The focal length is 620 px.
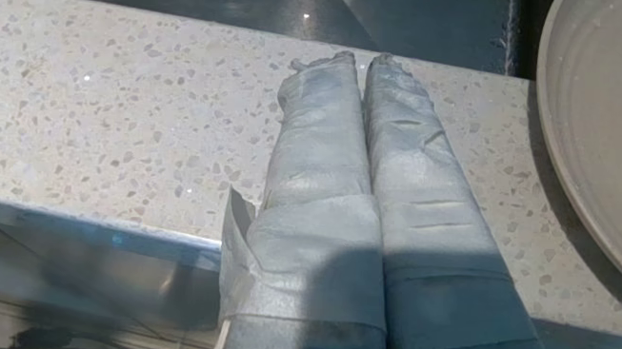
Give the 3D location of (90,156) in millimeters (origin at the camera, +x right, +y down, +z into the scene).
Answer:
(-89, -8, 246)

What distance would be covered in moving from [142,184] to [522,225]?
14.7 cm

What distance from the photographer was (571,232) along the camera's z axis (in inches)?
9.31

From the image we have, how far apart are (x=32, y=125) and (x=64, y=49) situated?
0.123ft

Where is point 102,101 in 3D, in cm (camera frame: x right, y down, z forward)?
(-8.8, -3.1, 25.5)

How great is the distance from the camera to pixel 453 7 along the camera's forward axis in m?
0.55

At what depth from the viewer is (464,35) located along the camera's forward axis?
532mm

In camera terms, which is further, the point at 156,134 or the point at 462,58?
the point at 462,58

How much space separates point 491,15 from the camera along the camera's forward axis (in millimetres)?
539

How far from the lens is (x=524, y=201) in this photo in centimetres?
24.1

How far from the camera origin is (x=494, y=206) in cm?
23.9

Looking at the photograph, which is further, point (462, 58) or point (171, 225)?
point (462, 58)

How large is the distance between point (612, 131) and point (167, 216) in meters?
0.18

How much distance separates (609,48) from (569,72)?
25 millimetres

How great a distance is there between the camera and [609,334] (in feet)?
0.74

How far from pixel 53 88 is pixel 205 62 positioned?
6.6 centimetres

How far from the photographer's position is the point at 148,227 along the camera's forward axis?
234 mm

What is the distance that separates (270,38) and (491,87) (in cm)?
9.7

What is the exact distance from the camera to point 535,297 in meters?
0.23

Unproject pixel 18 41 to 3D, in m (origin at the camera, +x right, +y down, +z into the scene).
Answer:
(-0.131, -0.060, 0.266)
